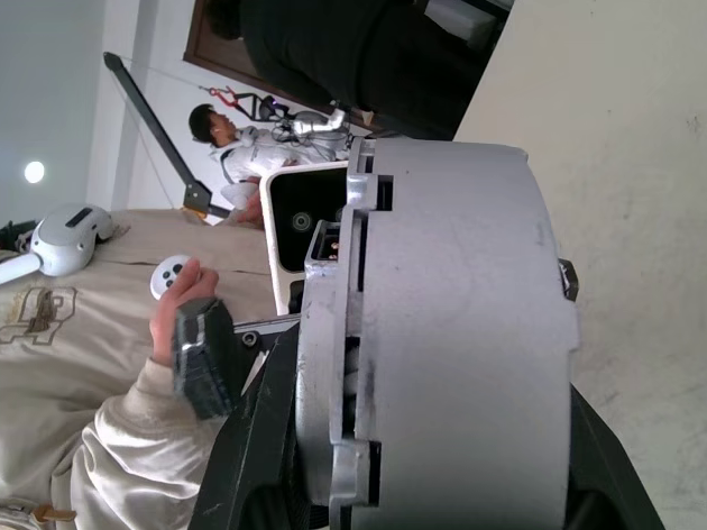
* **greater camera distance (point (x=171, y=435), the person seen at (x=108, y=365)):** The person seen at (x=108, y=365)
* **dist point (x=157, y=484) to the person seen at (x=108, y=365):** 192 mm
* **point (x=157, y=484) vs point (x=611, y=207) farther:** Point (x=157, y=484)
